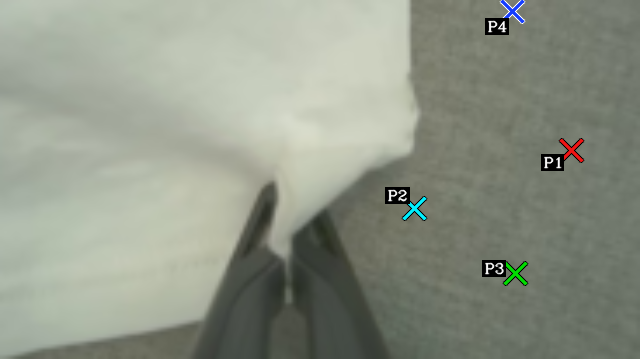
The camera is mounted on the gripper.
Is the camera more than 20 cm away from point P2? no
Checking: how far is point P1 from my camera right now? around 10.3 cm
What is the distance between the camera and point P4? around 10.7 cm
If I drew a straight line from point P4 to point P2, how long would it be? around 5.6 cm
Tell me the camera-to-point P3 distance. around 9.8 cm
